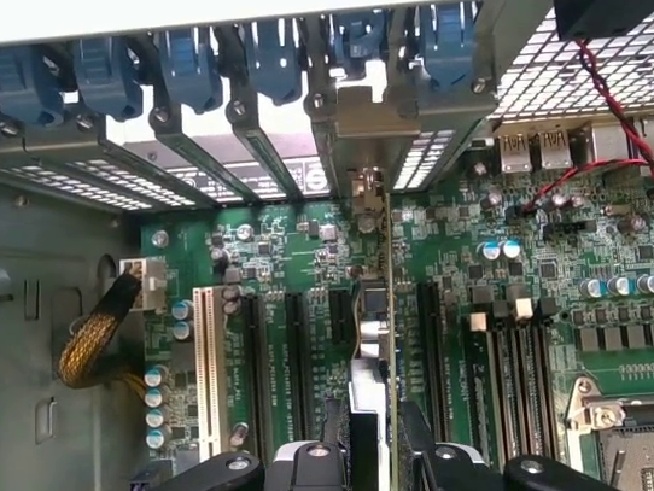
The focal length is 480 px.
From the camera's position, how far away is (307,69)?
0.119 meters

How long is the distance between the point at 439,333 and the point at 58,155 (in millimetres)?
166

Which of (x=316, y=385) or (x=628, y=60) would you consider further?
(x=316, y=385)

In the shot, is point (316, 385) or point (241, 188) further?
point (316, 385)

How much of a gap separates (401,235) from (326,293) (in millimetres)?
45

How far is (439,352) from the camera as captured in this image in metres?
0.217

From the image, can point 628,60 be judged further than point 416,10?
Yes

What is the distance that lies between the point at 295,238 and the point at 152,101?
0.115 meters

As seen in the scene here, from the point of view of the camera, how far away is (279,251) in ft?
0.750

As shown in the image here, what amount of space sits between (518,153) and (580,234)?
50 mm

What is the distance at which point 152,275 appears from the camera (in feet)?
0.704

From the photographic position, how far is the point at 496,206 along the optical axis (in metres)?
0.221

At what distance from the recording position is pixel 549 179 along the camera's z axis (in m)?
0.222

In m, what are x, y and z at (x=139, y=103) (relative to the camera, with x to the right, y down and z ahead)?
(-0.047, -0.036, 0.118)

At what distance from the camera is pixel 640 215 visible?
219 millimetres

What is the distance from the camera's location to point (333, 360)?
22.3 centimetres

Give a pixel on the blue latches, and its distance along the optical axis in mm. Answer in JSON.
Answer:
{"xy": [188, 65], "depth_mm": 109}

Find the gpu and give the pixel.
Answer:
(374, 322)

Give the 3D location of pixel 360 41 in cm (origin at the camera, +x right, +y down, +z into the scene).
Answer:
(0.8, -4.9, 11.2)

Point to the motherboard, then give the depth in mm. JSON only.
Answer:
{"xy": [526, 303], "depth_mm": 202}
